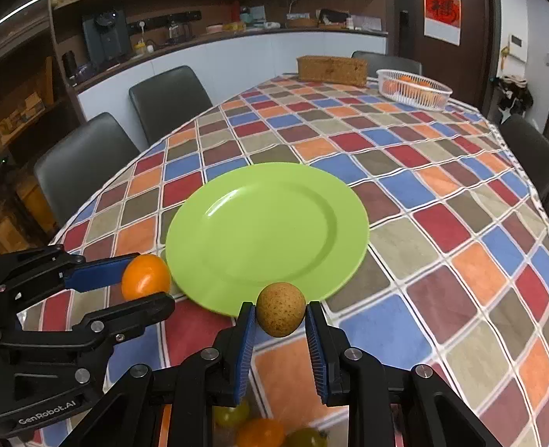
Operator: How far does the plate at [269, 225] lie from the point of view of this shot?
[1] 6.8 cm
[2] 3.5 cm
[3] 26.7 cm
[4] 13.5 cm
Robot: 3
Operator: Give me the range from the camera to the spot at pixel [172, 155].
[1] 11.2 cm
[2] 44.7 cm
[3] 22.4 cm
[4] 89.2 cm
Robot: 2
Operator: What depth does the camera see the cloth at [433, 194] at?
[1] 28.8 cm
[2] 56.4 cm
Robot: 1
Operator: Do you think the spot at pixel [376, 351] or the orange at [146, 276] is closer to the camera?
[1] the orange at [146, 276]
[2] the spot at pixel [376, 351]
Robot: 1
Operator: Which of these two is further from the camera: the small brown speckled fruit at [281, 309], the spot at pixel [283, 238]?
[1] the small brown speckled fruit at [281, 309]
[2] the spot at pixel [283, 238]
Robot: 2
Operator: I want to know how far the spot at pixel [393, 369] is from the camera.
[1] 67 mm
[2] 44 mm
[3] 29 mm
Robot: 1
